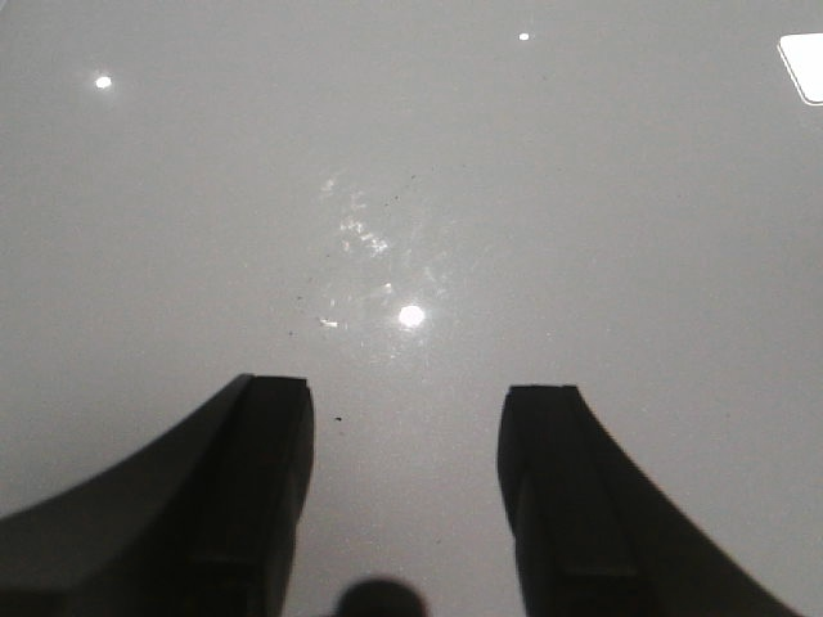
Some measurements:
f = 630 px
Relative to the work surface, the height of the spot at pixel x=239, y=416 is 0.17 m.
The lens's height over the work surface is 0.27 m.
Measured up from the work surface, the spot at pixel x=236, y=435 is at 0.18 m.
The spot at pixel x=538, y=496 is 0.18 m above the work surface.
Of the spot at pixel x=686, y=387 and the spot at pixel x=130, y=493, the spot at pixel x=686, y=387 is lower.
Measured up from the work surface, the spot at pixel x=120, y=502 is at 0.19 m.
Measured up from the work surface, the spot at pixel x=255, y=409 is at 0.17 m.
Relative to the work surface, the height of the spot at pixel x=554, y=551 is 0.19 m.
